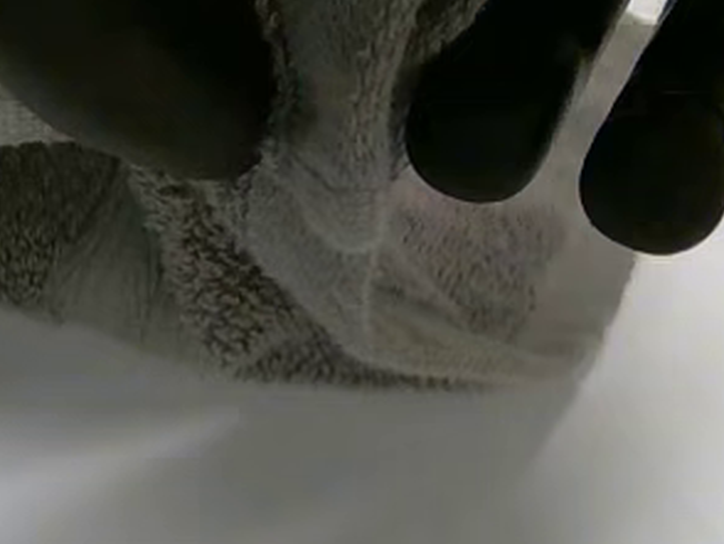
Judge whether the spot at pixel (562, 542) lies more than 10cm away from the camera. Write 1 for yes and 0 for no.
1
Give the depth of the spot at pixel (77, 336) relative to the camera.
19.3cm
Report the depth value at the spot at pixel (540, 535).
20.3cm
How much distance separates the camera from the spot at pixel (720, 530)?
22.2cm
